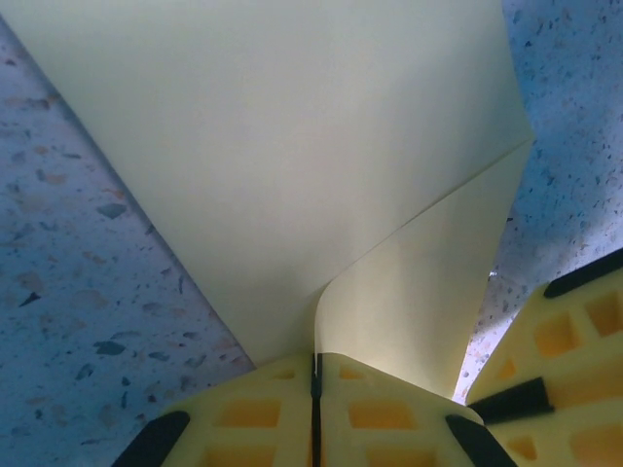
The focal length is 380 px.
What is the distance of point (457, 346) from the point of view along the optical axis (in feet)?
0.383

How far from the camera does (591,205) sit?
0.132 m

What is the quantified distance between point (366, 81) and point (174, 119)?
0.134ft

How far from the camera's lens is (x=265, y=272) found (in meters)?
0.082

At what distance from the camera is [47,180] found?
61 millimetres

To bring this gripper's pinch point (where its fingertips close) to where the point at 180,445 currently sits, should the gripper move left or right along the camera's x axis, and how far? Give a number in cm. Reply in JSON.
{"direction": "left", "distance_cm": 2.0}

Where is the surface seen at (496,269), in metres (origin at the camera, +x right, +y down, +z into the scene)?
(0.058, 0.011, 0.117)

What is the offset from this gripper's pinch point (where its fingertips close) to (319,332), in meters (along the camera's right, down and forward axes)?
(0.001, -0.010, -0.001)

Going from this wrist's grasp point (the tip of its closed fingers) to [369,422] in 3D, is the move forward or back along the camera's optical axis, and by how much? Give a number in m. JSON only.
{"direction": "back", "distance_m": 0.024}

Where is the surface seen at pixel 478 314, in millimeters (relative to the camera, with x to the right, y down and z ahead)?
(53, 26, 119)

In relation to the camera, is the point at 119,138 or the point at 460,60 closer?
the point at 119,138

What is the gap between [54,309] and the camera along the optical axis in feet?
0.216

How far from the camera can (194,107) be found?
6.8 cm

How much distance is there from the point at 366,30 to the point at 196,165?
0.148 feet

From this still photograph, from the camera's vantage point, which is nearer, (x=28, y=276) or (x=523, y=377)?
(x=28, y=276)

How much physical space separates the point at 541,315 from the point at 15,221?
0.367 feet

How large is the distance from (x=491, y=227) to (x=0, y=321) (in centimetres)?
11.7

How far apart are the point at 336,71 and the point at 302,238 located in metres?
0.036

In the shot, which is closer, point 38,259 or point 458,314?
point 38,259

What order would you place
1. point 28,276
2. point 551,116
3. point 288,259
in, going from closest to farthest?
point 28,276 → point 288,259 → point 551,116

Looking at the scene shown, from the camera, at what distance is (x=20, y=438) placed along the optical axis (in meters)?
0.068

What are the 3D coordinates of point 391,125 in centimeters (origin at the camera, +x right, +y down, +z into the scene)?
(1.8, -2.5, 8.7)

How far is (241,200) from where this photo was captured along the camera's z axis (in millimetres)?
76

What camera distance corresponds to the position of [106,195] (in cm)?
6.5

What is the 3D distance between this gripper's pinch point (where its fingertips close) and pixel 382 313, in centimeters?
2.2

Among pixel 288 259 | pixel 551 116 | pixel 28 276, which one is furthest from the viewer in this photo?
pixel 551 116
